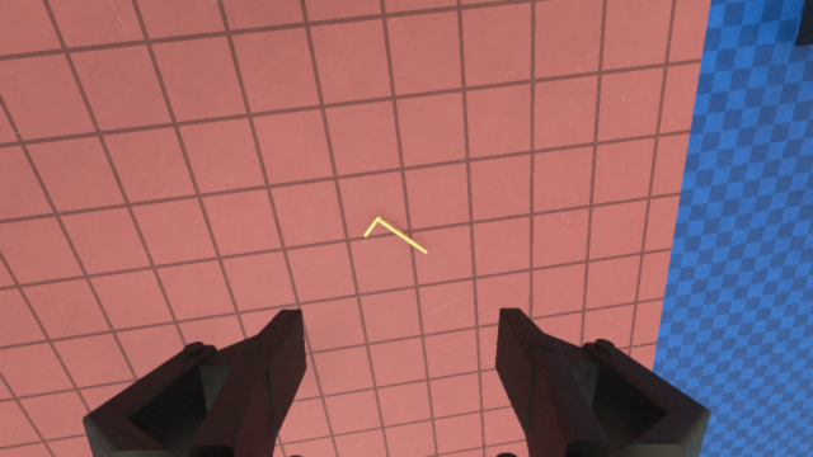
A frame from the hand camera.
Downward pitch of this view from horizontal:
71°
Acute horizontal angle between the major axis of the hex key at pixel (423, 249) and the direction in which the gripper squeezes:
37°
